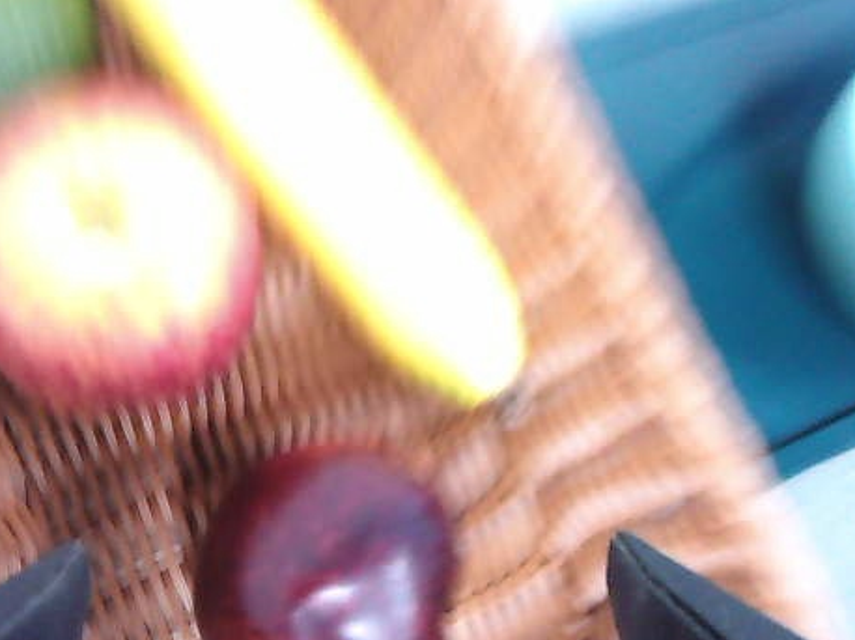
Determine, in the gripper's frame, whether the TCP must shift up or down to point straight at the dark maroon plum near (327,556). down
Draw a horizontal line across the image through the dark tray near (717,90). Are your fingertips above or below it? below
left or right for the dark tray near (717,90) right
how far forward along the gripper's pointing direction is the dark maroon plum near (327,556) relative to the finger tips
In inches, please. 1.9
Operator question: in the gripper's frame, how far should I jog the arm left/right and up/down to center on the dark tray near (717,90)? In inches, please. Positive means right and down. [5.2, -2.1]
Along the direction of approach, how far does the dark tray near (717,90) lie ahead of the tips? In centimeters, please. 21.8
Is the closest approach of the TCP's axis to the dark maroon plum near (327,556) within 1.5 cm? nope
